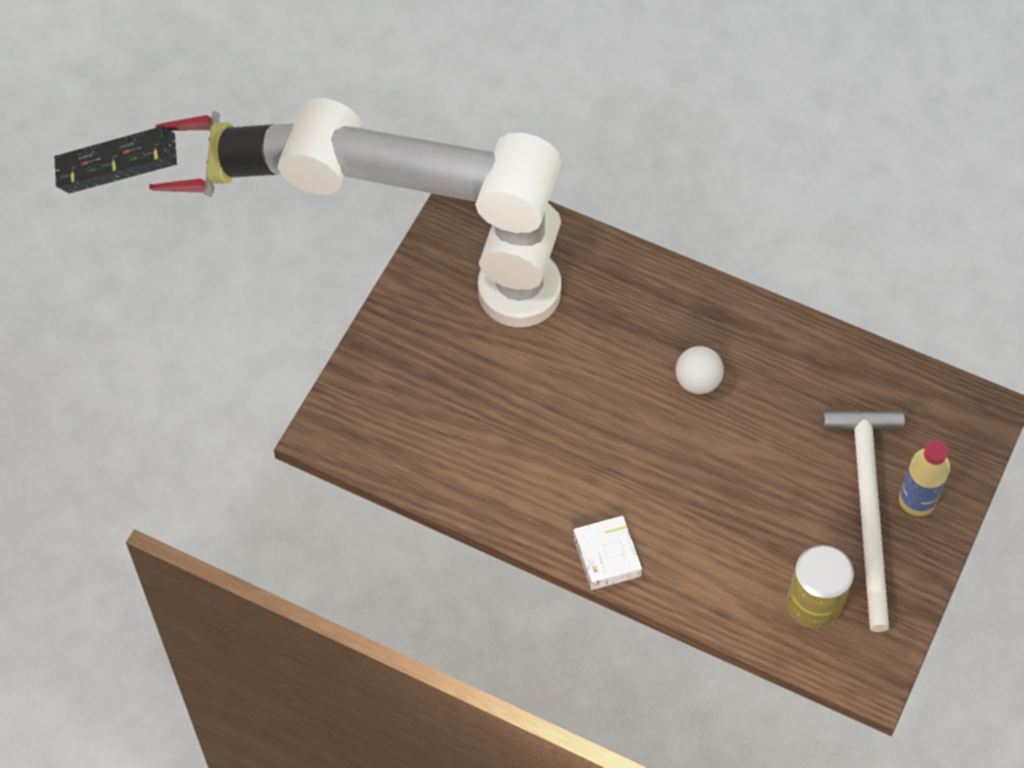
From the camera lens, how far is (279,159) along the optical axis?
115.01 inches

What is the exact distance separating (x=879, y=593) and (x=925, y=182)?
1510 mm

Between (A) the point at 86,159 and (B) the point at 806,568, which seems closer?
(B) the point at 806,568

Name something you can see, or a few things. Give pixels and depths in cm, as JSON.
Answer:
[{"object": "box", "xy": [115, 160], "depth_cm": 303.6}]

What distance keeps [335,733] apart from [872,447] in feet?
2.719

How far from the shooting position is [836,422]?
294.4 cm

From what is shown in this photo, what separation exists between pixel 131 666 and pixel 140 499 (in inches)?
12.50

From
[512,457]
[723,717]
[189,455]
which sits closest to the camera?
[512,457]

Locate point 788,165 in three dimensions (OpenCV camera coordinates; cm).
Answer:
(53.9, -42.6, 415.2)

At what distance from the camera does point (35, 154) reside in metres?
4.156

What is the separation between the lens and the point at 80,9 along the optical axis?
14.208ft

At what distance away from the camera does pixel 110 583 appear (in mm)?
3715

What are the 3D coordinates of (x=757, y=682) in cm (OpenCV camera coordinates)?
(41.9, 50.9, 363.2)

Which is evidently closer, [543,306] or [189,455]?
[543,306]

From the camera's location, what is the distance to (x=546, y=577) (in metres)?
2.872

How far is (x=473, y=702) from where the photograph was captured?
248.9 centimetres

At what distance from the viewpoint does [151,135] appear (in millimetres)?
3021

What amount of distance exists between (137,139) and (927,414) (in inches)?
46.54
